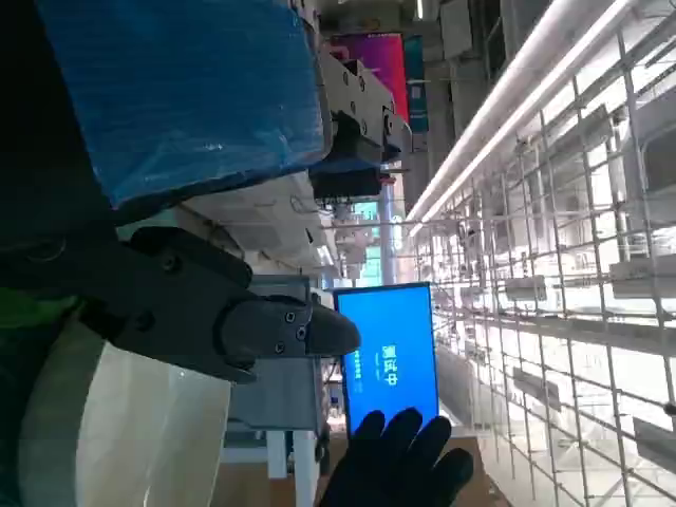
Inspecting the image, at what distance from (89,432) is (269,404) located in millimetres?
799

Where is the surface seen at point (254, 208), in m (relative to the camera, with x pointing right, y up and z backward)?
(-0.530, 0.306, -2.668)

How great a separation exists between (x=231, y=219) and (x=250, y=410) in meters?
1.963

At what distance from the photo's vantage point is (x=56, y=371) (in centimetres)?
23.8

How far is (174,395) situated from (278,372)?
631 millimetres

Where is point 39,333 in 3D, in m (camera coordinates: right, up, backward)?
(-0.181, -0.047, -0.250)

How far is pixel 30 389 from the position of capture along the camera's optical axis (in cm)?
23.9

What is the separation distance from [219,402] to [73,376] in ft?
0.697

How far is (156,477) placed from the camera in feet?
1.224

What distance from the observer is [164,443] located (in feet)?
1.301

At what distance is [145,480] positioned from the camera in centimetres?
36.2

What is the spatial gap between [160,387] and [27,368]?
0.581 feet

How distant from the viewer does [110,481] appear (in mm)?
310

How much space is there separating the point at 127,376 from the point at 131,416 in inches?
1.37

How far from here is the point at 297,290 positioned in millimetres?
1199

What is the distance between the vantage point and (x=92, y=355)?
23.7 cm

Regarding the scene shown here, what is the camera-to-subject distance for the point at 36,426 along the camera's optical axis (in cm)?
22.4

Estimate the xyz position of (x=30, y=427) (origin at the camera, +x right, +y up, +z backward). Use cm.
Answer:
(-16.9, -9.4, -22.6)
